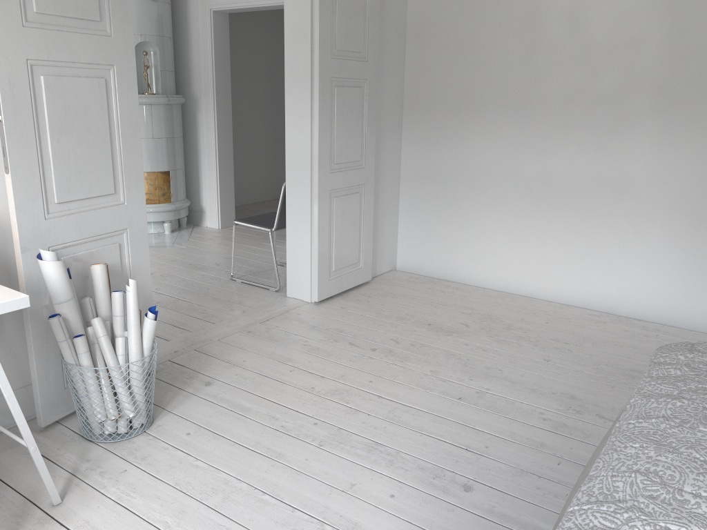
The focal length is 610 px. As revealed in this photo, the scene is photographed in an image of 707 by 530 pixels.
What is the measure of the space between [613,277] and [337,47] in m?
2.36

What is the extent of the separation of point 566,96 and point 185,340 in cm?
288

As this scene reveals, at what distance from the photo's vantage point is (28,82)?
2.28 m

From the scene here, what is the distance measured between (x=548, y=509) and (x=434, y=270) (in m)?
2.86

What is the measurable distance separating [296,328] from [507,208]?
1806 millimetres

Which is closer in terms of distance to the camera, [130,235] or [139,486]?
[139,486]

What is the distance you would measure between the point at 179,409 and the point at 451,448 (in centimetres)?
122

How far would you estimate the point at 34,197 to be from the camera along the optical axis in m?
2.37

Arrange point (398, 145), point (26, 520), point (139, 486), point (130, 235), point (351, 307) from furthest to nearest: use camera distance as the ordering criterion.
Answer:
point (398, 145), point (351, 307), point (130, 235), point (139, 486), point (26, 520)

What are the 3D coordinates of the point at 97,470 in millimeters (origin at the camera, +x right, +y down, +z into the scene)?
(-966, 784, 2305)

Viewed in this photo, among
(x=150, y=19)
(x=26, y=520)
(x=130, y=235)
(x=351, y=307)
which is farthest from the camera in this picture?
(x=150, y=19)

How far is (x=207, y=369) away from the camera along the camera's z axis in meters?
3.17

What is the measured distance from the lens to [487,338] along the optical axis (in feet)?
12.0

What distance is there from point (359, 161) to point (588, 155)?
1532 mm

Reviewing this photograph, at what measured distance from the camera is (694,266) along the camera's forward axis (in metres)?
3.82

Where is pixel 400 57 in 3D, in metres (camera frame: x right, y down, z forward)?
(0.36, -1.55, 4.61)

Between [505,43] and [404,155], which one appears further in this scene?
[404,155]

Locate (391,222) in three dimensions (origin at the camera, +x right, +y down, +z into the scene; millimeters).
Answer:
(302, -323, 4906)

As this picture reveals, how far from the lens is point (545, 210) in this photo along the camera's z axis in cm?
428

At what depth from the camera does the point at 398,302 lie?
425 cm

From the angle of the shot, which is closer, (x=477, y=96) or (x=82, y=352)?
(x=82, y=352)

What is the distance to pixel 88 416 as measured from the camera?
2.46m

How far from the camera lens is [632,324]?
3.93m
